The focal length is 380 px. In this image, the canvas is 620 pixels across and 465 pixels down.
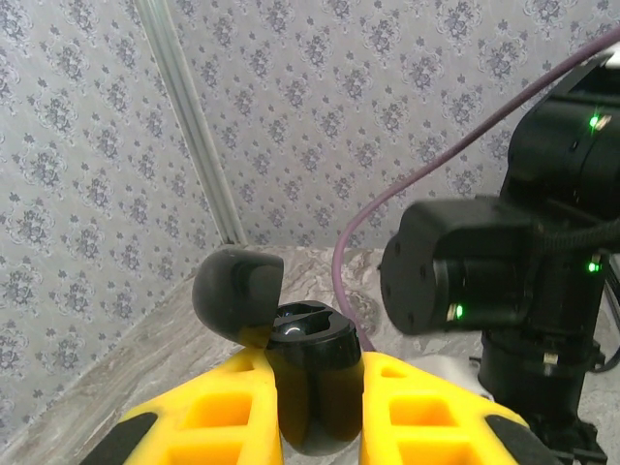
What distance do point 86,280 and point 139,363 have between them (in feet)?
0.536

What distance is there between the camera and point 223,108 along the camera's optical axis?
77.9cm

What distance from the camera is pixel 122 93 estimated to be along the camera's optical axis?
2.218ft

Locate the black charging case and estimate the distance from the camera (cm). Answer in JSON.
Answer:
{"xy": [315, 372], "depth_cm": 7.4}

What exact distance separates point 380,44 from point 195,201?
1.625 ft

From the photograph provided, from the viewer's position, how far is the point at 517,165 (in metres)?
0.218

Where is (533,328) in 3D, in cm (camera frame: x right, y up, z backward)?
(12.3, -5.4, -21.2)

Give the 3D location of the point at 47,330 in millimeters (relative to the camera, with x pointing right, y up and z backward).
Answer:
(-398, -146, -560)

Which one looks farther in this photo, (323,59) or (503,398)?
(323,59)

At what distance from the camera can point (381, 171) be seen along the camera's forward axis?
72.1 cm

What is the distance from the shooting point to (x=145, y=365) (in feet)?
1.884

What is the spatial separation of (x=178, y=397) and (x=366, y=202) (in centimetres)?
71.7

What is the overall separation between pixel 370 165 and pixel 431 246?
56.1 cm

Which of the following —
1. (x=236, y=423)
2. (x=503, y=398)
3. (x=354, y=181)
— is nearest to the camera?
(x=236, y=423)

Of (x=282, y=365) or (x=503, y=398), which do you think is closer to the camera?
(x=282, y=365)

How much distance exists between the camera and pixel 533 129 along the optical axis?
20.9 centimetres

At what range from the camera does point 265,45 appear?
0.681 m

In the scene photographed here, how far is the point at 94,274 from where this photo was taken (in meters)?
0.627
